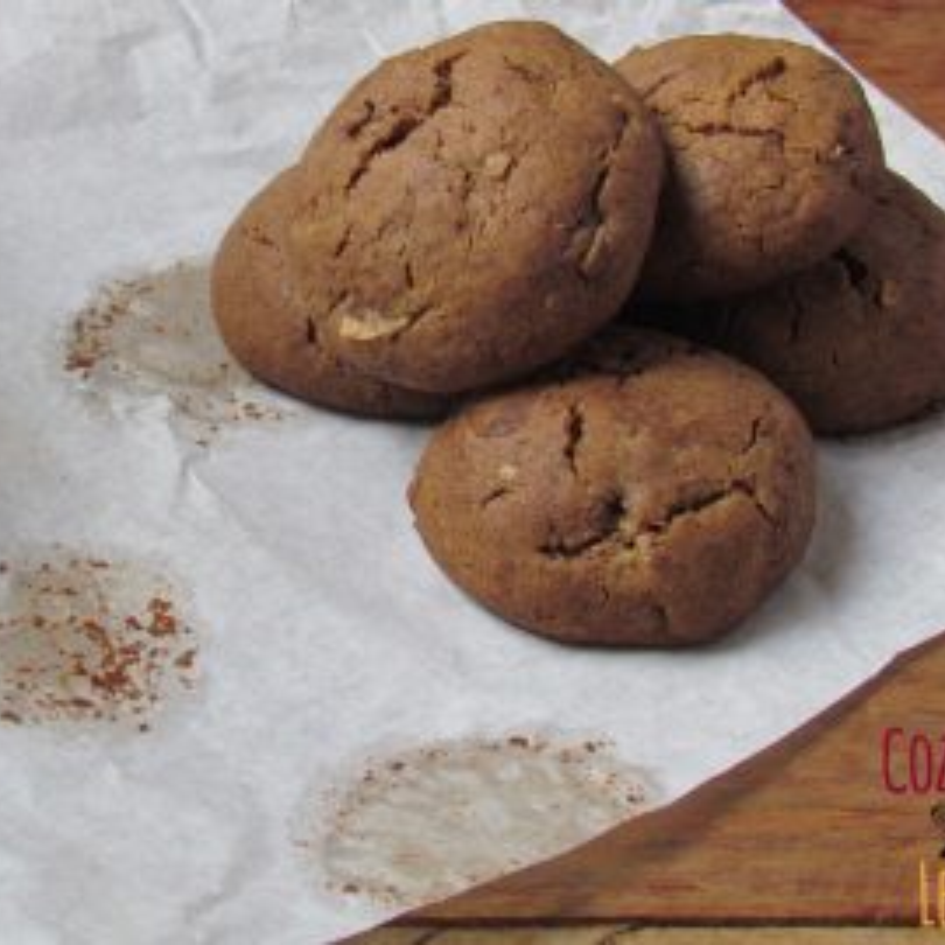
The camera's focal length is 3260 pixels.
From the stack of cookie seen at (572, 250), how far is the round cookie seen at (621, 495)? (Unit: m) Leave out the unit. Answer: 0.034
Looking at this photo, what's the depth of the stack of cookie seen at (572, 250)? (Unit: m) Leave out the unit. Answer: 0.446
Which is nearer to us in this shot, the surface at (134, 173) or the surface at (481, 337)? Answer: surface at (481, 337)
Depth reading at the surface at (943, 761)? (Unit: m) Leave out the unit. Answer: 0.433
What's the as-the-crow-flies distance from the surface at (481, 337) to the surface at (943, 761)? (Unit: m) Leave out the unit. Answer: 0.085
